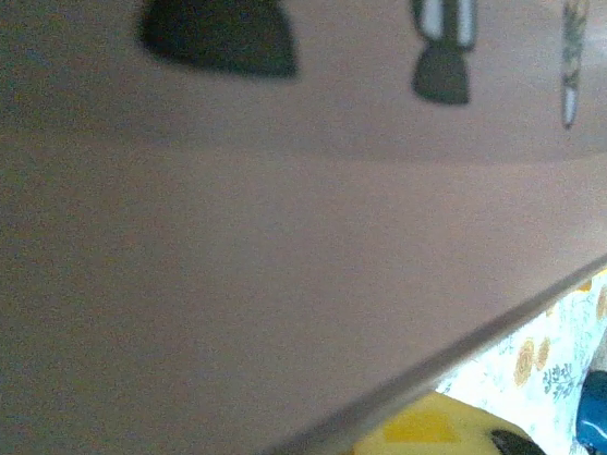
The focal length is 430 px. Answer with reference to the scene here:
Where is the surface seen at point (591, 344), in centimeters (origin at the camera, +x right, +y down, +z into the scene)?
(30.2, 12.3, 43.5)

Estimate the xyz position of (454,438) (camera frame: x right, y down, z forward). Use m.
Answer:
(0.022, 0.030, 0.060)

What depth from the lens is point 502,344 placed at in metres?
0.261

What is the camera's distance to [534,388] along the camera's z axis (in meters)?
0.319

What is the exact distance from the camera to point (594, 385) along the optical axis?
42.8 centimetres

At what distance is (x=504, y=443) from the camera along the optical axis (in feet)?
0.190

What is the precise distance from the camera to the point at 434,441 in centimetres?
6.2

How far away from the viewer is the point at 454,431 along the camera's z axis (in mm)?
62

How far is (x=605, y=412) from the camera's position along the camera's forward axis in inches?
16.15

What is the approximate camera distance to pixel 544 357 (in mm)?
326

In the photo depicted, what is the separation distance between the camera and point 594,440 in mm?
412

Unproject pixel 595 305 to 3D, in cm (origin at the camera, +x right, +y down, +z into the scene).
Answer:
(29.8, 7.9, 42.2)
